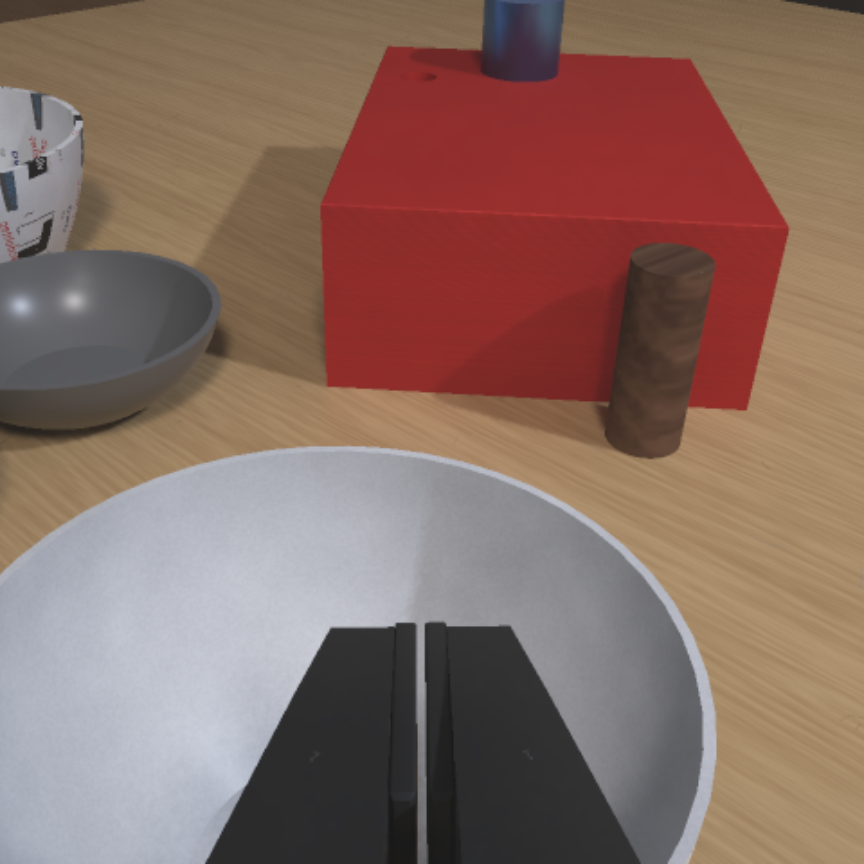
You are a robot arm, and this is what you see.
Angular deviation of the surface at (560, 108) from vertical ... 90°
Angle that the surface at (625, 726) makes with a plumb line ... 25°
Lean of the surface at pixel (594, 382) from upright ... 0°
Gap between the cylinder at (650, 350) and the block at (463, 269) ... 0.8 cm
